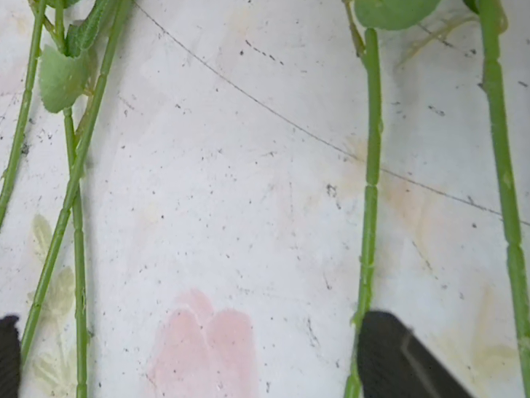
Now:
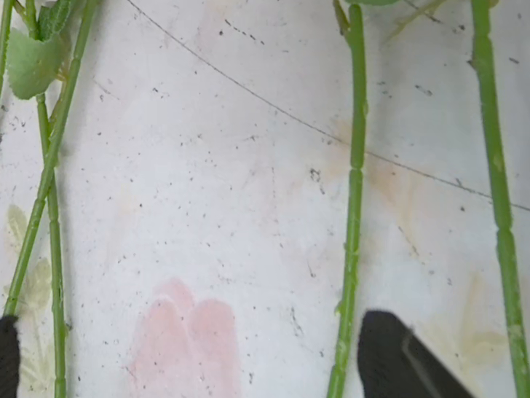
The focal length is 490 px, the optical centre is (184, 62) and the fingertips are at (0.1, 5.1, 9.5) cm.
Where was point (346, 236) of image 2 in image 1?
[362, 250]
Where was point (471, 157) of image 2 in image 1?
[482, 176]
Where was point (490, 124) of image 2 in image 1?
[500, 144]
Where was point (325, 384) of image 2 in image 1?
[340, 394]
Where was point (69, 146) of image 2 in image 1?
[94, 158]
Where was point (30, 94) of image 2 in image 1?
[59, 108]
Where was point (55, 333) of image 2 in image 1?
[77, 340]
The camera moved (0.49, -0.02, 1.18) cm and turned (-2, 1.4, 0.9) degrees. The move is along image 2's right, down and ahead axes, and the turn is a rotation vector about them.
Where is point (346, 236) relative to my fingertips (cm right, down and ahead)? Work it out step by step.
Match in image 1: (362, 250)
Lens distortion: small, but non-square pixels can throw off triangulation
Depth ~ 17.7 cm
Right of the camera ~ 5.9 cm
Down from the camera ~ 5.9 cm
From the fingertips = (right, down, depth) - fingertips = (5.9, 5.9, 17.7) - (0.1, 5.1, 9.5) = (5.8, 0.8, 8.2) cm
Would the fingertips close on that exact spot? no
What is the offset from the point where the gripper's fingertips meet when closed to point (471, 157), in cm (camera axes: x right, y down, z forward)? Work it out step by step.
Match in image 1: (482, 176)
Lens distortion: small
With the camera's turn undone = (482, 176) rotated by (2, -1.4, -0.9) degrees = (465, 152)
Parallax in x = 465 - 471 = -6 px, too small to triangulate
Depth ~ 17.3 cm
Right of the camera ~ 10.2 cm
Down from the camera ~ 3.1 cm
From the fingertips = (right, down, depth) - fingertips = (10.2, 3.1, 17.3) - (0.1, 5.1, 9.5) = (10.1, -2.0, 7.8) cm
Would the fingertips close on that exact spot? no
